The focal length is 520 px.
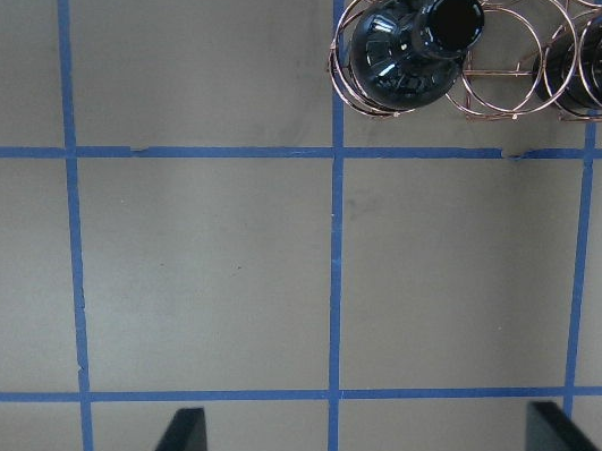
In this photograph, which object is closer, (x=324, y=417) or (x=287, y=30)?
(x=287, y=30)

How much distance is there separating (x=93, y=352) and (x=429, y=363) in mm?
329

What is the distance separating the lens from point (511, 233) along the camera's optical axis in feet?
1.623

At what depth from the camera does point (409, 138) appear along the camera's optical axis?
48.2cm

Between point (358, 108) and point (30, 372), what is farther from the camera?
point (30, 372)

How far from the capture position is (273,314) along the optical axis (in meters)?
0.511

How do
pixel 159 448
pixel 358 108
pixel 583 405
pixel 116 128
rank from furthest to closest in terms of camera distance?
1. pixel 583 405
2. pixel 116 128
3. pixel 358 108
4. pixel 159 448

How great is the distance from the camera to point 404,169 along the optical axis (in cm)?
48.7

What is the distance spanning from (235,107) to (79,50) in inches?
5.71

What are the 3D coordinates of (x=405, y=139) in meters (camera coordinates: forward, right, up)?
(0.482, 0.097, 0.080)

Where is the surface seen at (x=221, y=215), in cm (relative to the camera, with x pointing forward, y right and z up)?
(49.7, -7.4, 0.9)

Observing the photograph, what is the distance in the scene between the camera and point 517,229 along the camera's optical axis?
494 mm

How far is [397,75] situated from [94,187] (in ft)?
1.037

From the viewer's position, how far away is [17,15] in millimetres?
470

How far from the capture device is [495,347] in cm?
51.4

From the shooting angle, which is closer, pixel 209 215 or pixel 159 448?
pixel 159 448

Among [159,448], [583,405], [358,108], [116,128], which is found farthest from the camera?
[583,405]

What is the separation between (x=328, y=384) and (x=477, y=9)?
0.395 metres

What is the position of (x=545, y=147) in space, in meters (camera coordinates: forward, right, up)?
(0.481, 0.230, 0.073)

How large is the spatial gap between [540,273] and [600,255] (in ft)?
0.201

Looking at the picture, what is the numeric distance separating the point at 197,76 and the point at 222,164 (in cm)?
8.2

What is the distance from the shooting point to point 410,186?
48.9 cm

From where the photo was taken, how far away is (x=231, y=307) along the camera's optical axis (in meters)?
0.511
